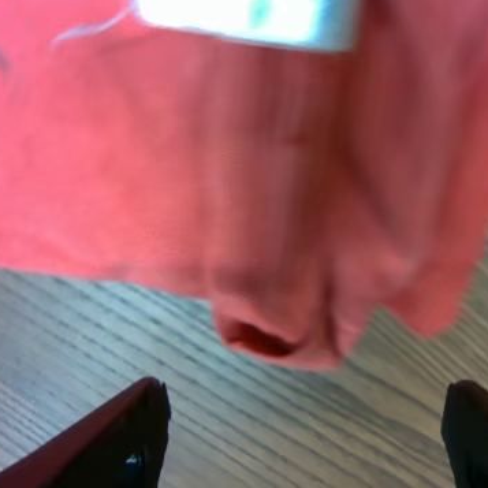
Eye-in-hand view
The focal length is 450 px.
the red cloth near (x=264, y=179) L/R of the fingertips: Left.
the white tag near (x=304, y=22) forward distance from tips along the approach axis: 0.06 m.
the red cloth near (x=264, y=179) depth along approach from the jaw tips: 0.06 m.
